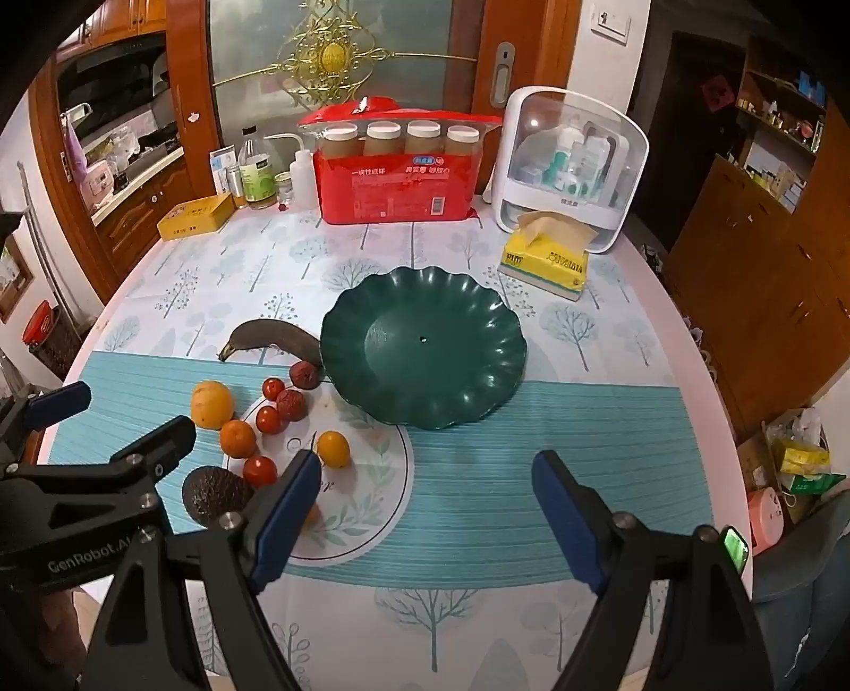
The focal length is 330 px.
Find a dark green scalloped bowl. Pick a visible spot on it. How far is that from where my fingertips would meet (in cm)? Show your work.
Where the fingertips would meet: pixel (429, 455), depth ≈ 12.9 cm
Dark green scalloped bowl: pixel (426, 348), depth ≈ 38.5 cm
Ahead = object depth - fingertip depth = 38.5 - 12.9 = 25.6 cm
Right of the fingertips ≈ -0.2 cm
Down from the fingertips ≈ -5.6 cm
Straight-line distance = √(ahead² + right² + down²) = √(25.6² + (-0.2)² + (-5.6)²) = 26.2 cm
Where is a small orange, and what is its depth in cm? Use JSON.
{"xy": [332, 447], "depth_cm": 28.5}
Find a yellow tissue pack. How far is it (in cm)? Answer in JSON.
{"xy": [544, 253], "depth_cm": 44.6}
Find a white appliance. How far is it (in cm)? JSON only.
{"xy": [588, 183], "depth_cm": 46.2}
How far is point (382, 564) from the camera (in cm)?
24.9
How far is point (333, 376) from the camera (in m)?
0.332
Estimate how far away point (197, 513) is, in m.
0.211
